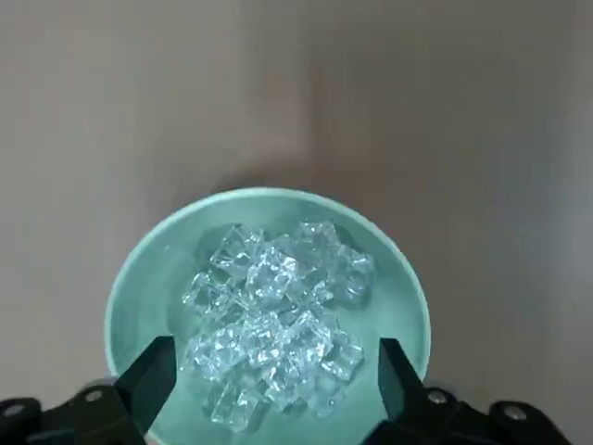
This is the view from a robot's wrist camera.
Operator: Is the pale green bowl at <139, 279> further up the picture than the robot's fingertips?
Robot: Yes.
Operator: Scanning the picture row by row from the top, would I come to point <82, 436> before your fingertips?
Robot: No.
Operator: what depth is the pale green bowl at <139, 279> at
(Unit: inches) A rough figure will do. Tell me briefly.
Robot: 6 inches or so.
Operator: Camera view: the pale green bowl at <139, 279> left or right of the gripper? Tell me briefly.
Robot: Should be left.
